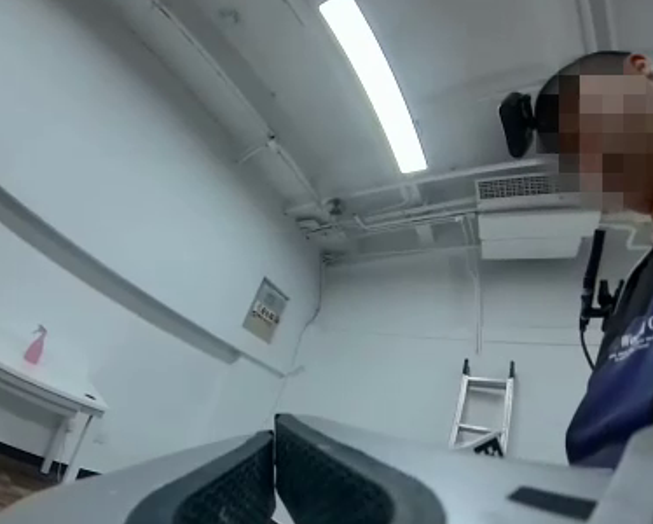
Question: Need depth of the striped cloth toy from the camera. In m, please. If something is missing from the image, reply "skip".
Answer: skip

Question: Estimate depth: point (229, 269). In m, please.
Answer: I'd say 2.24 m.

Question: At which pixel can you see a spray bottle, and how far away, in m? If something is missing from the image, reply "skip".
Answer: (35, 346), 0.80 m

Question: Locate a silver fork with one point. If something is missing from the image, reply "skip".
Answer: skip

